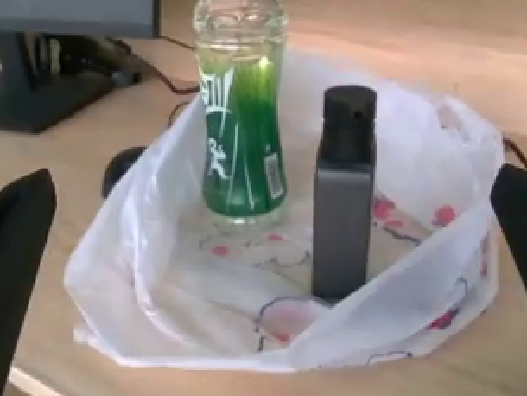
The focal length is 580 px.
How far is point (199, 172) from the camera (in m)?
0.47
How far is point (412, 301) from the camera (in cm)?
34.9
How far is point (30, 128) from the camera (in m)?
0.68
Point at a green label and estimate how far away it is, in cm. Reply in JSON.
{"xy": [244, 163], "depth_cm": 44.1}
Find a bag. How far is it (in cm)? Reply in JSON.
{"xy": [194, 301], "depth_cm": 37.3}
